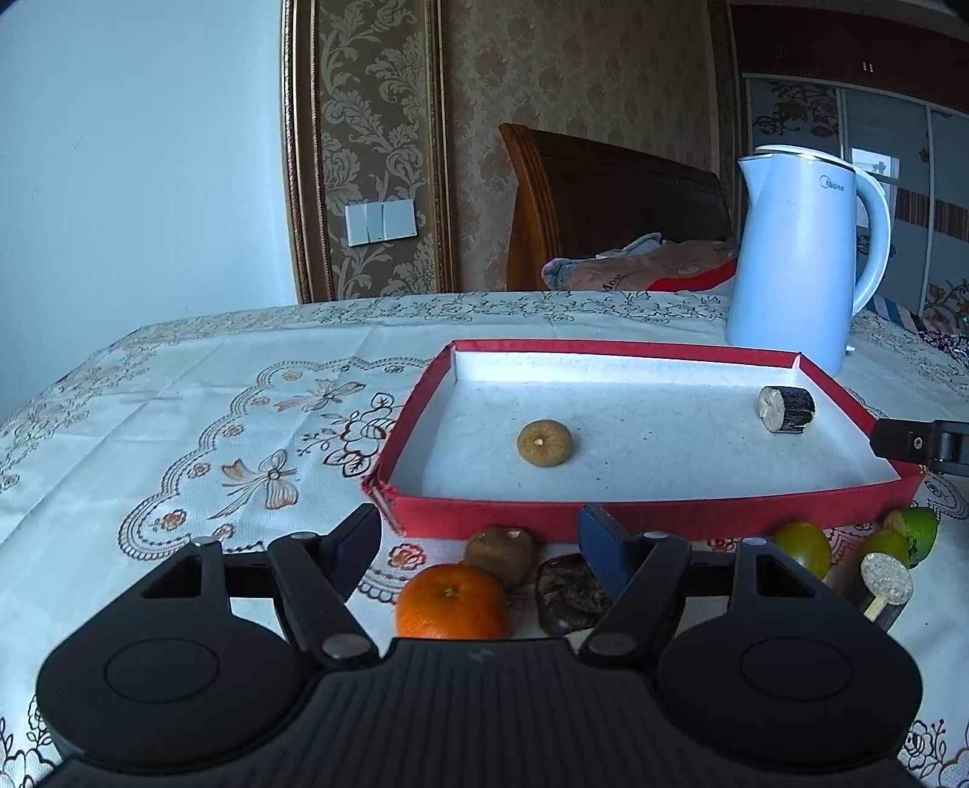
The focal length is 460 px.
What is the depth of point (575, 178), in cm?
126.4
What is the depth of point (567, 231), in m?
1.248
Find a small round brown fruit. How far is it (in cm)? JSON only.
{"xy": [543, 441], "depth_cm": 25.4}
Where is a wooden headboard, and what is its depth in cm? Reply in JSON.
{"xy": [587, 198], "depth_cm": 131.1}
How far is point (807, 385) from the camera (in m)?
0.319
